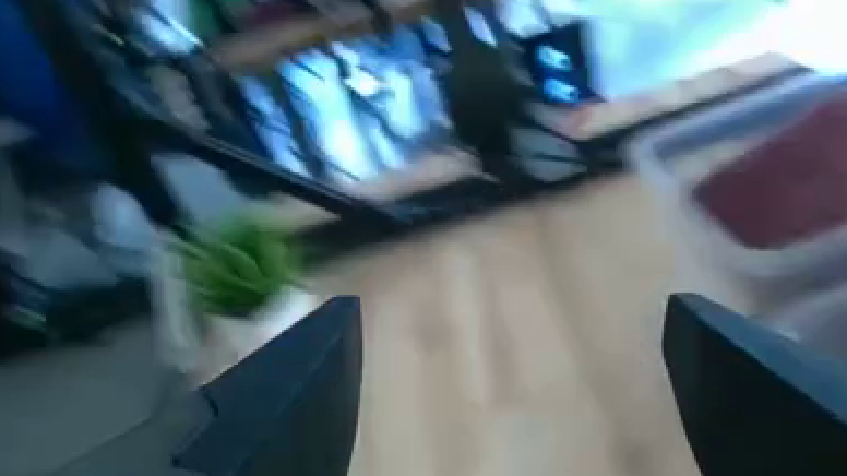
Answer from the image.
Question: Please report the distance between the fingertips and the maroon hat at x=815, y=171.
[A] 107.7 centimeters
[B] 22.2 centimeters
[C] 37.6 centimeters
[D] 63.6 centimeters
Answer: [C]

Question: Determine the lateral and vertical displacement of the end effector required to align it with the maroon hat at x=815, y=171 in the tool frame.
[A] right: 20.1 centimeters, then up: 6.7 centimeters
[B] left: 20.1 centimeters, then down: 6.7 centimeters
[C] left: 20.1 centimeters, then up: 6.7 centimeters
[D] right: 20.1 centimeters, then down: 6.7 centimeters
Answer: [D]

